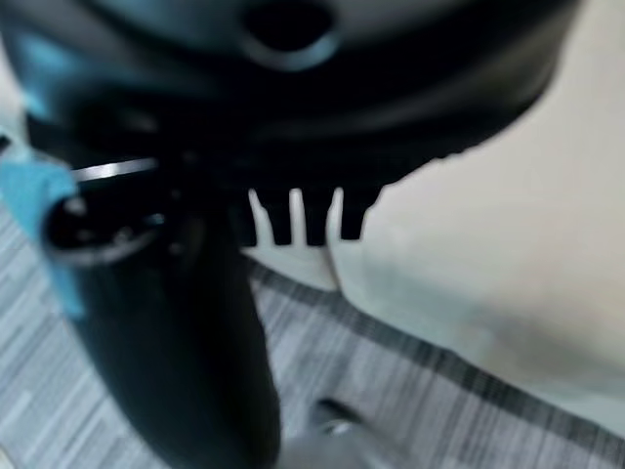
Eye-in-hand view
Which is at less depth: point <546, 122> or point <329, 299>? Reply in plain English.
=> Looking at point <546, 122> and point <329, 299>, what sits nearer the lens is point <546, 122>.
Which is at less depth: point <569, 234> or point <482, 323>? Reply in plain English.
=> Looking at point <569, 234> and point <482, 323>, what sits nearer the lens is point <569, 234>.
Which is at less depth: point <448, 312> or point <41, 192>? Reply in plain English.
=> Looking at point <448, 312> and point <41, 192>, what sits nearer the lens is point <448, 312>.
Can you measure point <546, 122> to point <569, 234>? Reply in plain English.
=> The Euclidean distance from point <546, 122> to point <569, 234> measures 98 millimeters.
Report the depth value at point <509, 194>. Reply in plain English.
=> The estimated depth of point <509, 194> from the camera is 221 millimeters.
